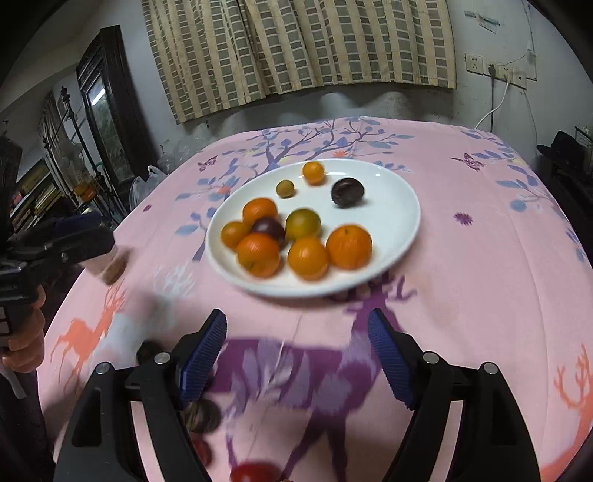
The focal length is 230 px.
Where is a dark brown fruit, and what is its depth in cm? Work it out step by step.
Position in the image: (347, 191)
Edge pixels: (344, 178), (351, 207)
Apparent span = sqrt((351 - 344)^2 + (207 - 178)^2) = 30 px
True span ≈ 3.8 cm
Depth = focal length * true span / apparent span = 230 * 3.8 / 30 = 29.1 cm
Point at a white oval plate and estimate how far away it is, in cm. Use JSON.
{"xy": [403, 207], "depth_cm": 24.0}
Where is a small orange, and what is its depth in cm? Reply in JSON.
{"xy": [312, 172], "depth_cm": 31.9}
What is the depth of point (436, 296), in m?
0.17
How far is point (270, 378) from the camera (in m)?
0.16
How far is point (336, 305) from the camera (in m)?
0.20
